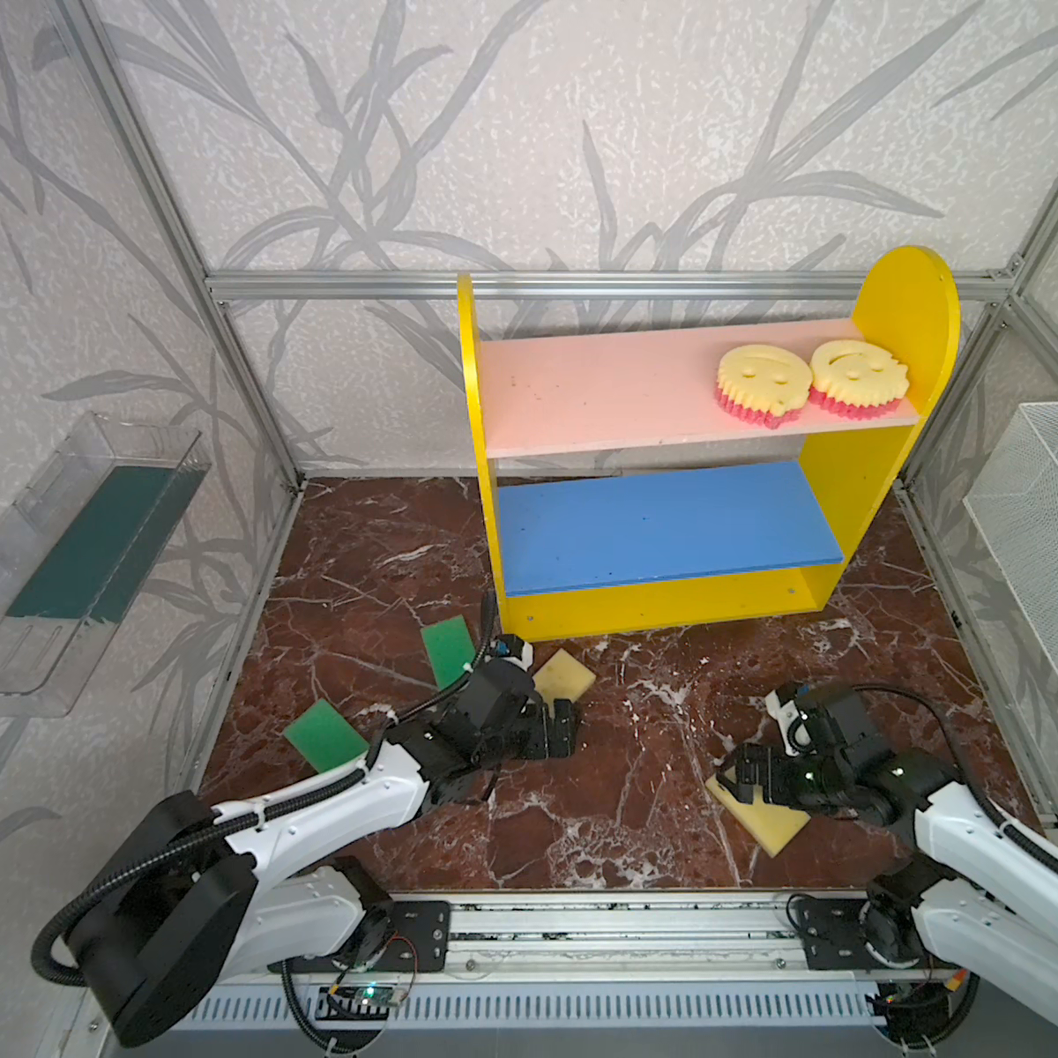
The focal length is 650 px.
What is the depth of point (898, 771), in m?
0.616
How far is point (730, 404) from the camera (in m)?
0.717
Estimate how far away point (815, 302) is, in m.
1.018
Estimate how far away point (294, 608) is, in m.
1.049
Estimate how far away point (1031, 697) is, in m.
0.971
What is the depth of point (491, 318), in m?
1.033
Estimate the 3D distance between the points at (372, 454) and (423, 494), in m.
0.135
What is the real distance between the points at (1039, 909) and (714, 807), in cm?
40.3
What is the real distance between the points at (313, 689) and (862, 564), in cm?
90.8
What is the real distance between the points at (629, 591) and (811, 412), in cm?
35.4
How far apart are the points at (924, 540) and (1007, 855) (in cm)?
76.3
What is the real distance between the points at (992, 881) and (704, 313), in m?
0.818
